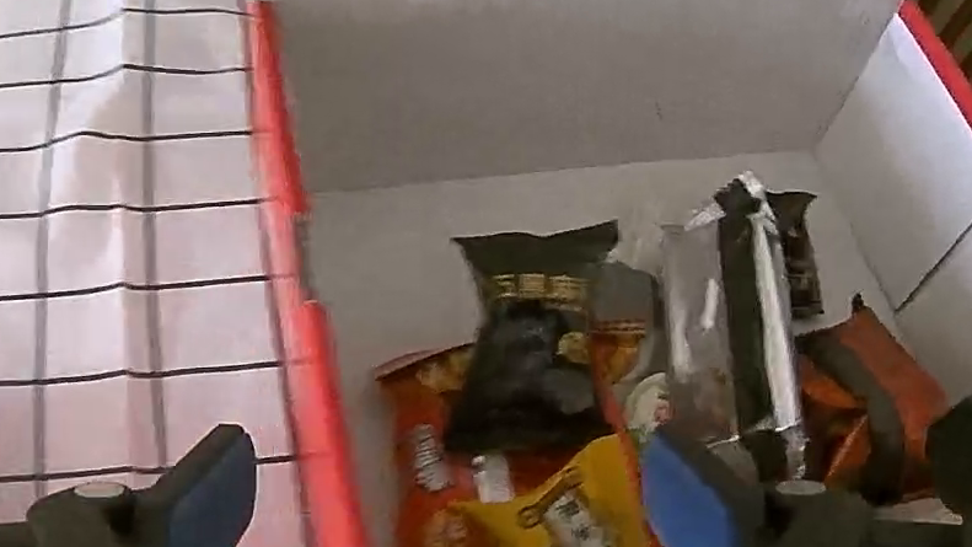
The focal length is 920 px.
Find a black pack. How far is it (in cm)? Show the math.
Location: (529, 339)
Edges: (525, 449), (535, 236)
Size in pixels = √((535 - 525)² + (449 - 236)²) = 213 px
Physical size ≈ 7.1 cm
Depth = focal length × physical size / size in pixels = 920 × 7.1 / 213 = 30.7 cm
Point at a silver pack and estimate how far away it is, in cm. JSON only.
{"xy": [719, 339], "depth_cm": 32.7}
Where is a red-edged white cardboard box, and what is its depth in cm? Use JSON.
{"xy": [584, 94], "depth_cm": 37.5}
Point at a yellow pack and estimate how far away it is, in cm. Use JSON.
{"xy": [565, 542], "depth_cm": 26.2}
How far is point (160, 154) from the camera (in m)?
0.39
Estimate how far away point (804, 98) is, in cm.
40.9
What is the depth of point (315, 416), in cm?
23.9
